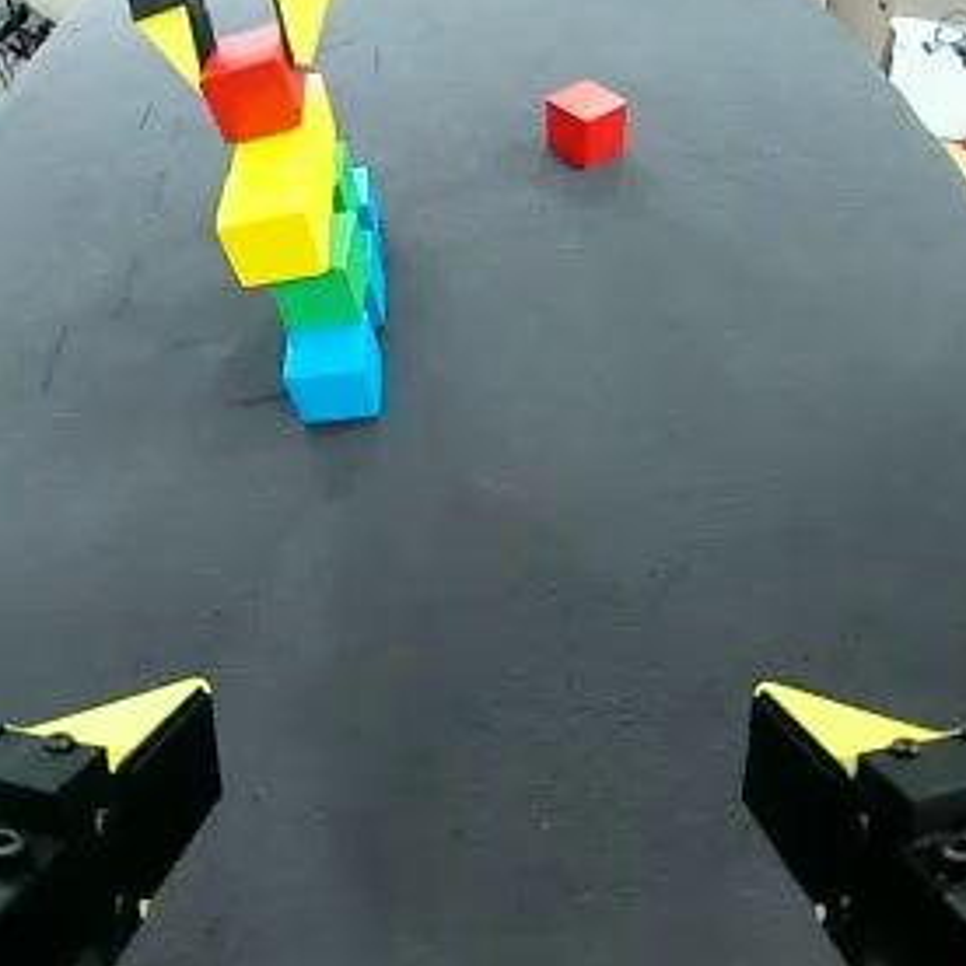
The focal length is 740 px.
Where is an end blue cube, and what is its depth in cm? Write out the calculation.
Position in the image: (330, 365)
Edge pixels: (329, 326), (337, 420)
Span in the image = √((337 − 329)² + (420 − 326)²) = 94 px
True span ≈ 3.6 cm
Depth = focal length × true span / span in the image = 740 × 3.6 / 94 = 28.3 cm
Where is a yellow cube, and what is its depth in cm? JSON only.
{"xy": [278, 201], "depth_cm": 22.5}
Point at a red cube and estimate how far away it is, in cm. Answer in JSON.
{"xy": [253, 85], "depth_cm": 22.8}
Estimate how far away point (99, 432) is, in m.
0.291
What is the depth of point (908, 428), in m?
0.262
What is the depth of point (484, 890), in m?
0.188
